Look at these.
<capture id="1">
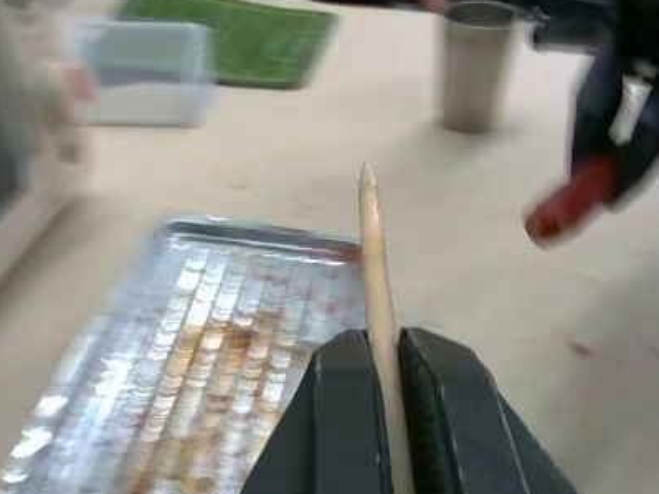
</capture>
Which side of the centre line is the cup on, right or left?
right

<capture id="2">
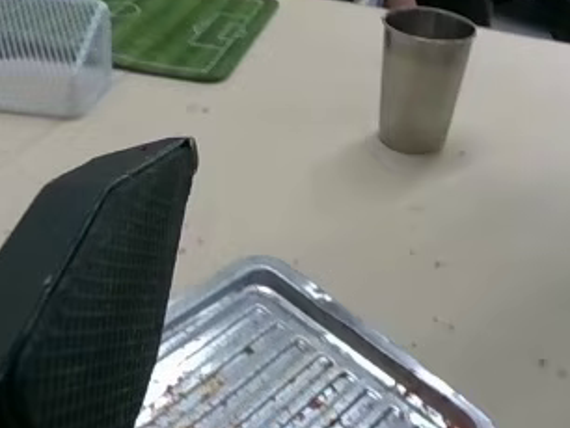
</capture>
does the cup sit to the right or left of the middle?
right

